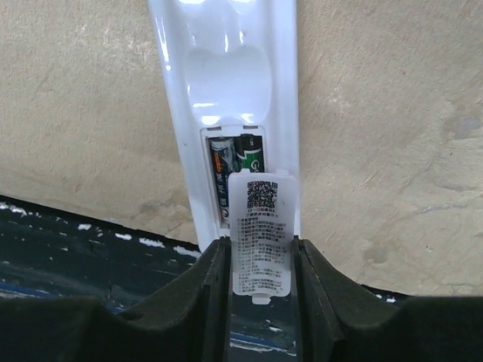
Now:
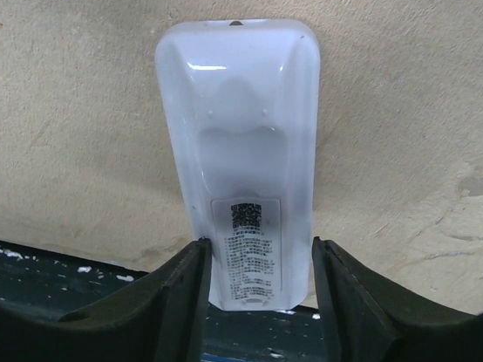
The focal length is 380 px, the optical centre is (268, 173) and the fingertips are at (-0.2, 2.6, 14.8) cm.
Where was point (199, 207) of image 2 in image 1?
[189, 143]
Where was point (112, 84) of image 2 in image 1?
[110, 24]
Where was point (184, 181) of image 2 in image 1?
[175, 111]
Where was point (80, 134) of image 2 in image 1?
[81, 78]
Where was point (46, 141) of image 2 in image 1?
[50, 86]
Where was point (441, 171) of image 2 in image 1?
[424, 111]
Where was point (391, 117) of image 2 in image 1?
[371, 53]
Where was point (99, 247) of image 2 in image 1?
[99, 202]
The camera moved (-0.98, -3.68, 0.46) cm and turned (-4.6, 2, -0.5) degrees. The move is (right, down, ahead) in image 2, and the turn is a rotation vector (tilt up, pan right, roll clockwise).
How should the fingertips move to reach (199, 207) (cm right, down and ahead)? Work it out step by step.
Same point in image 1: (189, 143)
Lens distortion: small
Without the rotation = (189, 143) rotated by (4.6, -2, 0.5) degrees = (175, 111)
Parallax in y = 111 − 207 = -96 px
Pixels from centre = 111 − 173 = -62 px
Depth = (focal length × move down − pixels from centre × move ahead) ÷ parallax = (380 × (-3.68) − (-62) × 0.46) ÷ (-96) = (-1398.4 − (-28.52)) ÷ (-96) = -1369.88 ÷ (-96) = 14.3 cm
Right of the camera = (x − centre x) × depth ÷ focal length = (199 − 268) × 14.3 ÷ 380 = -2.6 cm
Down from the camera = (y − centre y) × depth ÷ focal length = (207 − 173) × 14.3 ÷ 380 = 1.3 cm
Offset = (right, down, depth) − fingertips = (-2.6, 1.3, 14.3) − (-0.2, 2.6, 14.8) = (-2.4, -1.3, -0.5) cm
If I closed now, would that point be between the fingertips? maybe
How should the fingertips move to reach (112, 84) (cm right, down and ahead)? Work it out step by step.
Same point in image 1: (110, 24)
Lens distortion: small
Without the rotation = (110, 24) rotated by (4.6, -2, 0.5) degrees = (90, -17)
Parallax in y = -17 − 84 = -101 px
Pixels from centre = -17 − 173 = -190 px
Depth = (focal length × move down − pixels from centre × move ahead) ÷ parallax = (380 × (-3.68) − (-190) × 0.46) ÷ (-101) = (-1398.4 − (-87.4)) ÷ (-101) = -1311 ÷ (-101) = 13.0 cm
Right of the camera = (x − centre x) × depth ÷ focal length = (112 − 268) × 13.0 ÷ 380 = -5.3 cm
Down from the camera = (y − centre y) × depth ÷ focal length = (84 − 173) × 13.0 ÷ 380 = -3.0 cm
Offset = (right, down, depth) − fingertips = (-5.3, -3.0, 13.0) − (-0.2, 2.6, 14.8) = (-5.1, -5.6, -1.8) cm
If I closed now, would that point be between the fingertips? no
